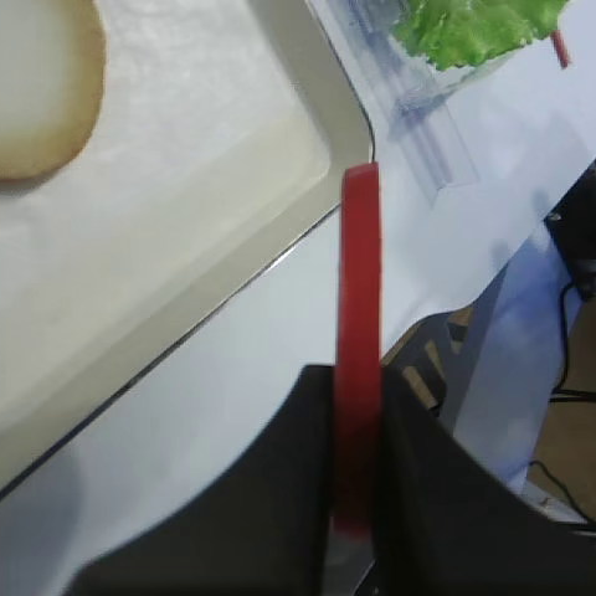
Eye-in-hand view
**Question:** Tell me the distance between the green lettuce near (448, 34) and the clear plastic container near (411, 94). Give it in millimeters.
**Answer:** 39mm

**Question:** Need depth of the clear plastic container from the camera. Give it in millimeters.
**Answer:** 365mm

